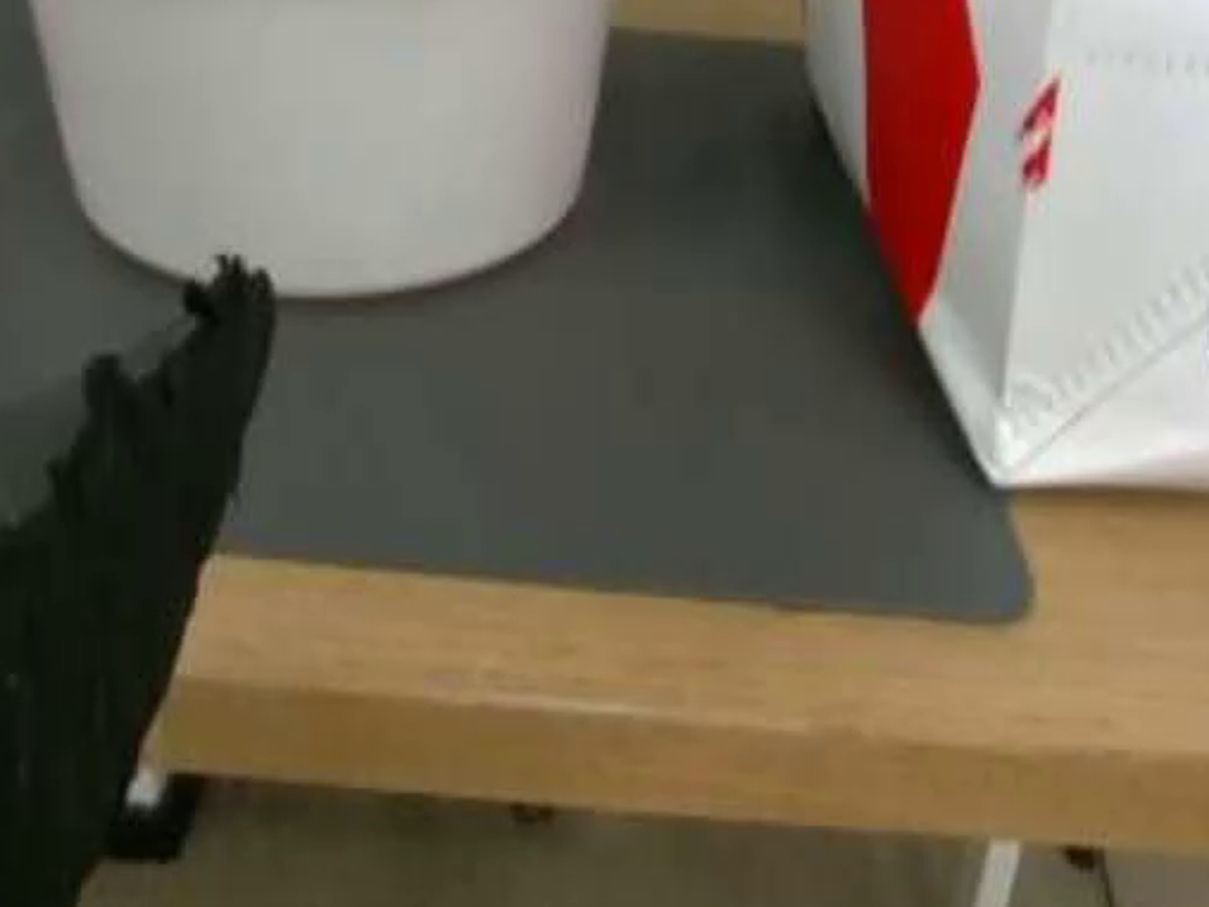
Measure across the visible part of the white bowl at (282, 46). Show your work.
Physical size ≈ 17.8 cm
Opposite edges: (42, 41), (601, 54)
Size in the image = √((601 − 42)² + (54 − 41)²) = 559 px
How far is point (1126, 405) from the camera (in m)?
0.325
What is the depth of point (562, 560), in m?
0.298
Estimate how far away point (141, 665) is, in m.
0.096
